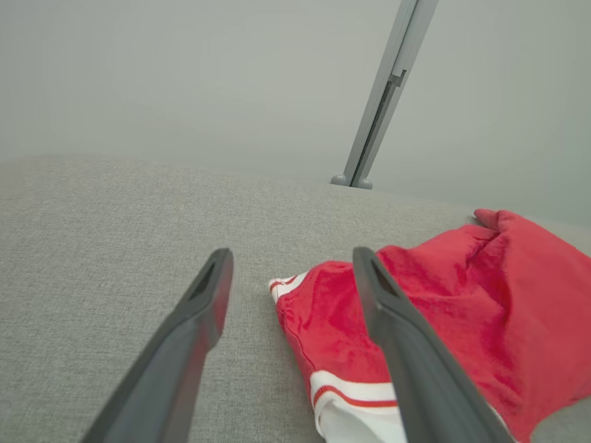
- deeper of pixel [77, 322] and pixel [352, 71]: Pixel [352, 71]
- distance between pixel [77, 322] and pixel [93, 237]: 91mm
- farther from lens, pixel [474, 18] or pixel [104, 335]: Pixel [474, 18]
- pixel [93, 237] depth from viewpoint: 261mm
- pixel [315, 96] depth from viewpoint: 676mm
